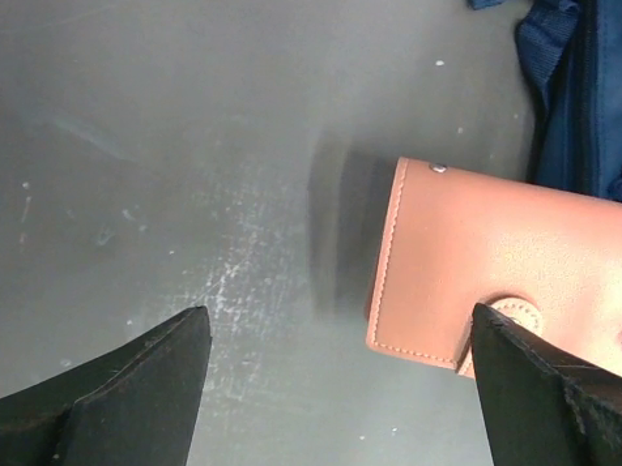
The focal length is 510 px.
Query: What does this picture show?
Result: Two black gripper fingers are over a scuffed grey surface, with a pinkish-orange wallet at the right and some dark blue fabric in the upper right corner.
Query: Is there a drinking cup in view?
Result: No, there isn't one.
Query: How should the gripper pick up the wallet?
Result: Move right, then pinch it gently across its narrower side.
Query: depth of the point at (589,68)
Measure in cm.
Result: I'd estimate 24.5 cm.
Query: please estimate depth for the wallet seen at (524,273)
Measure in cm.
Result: 18.0 cm from the camera.
